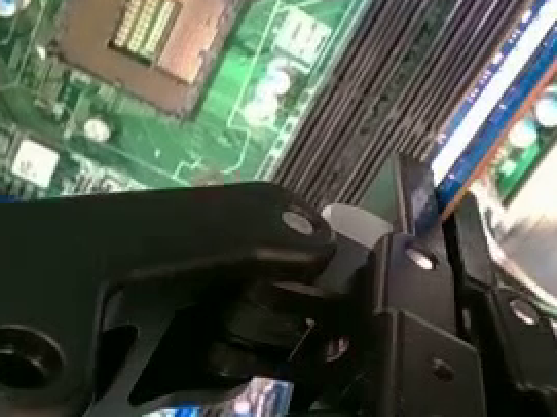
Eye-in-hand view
- Need depth of the spot at (352,337) from the camera. In centimeters, please.
- about 10.4 cm
- Which is nearer to us in this shot, the spot at (500,247) or the spot at (142,391)?
- the spot at (142,391)
- What depth would a depth sensor at the camera report for the spot at (239,25) in centimeters?
- about 23.2 cm
- Between the spot at (239,25) and the spot at (549,148), how far is it in centimeters?
- about 10.2 cm
- Tell me how far it is between the spot at (352,337) and the spot at (142,391). In centimeters, please.
- about 2.7 cm
